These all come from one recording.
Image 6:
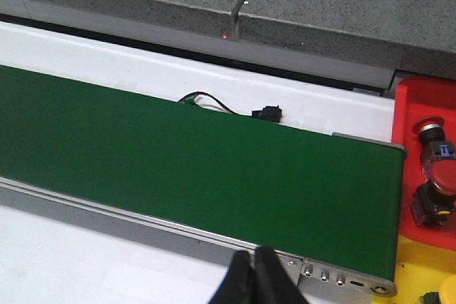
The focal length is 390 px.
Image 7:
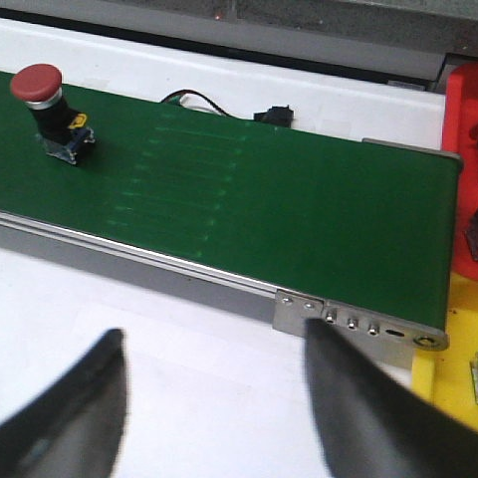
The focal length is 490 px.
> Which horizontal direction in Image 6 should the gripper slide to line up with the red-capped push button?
right
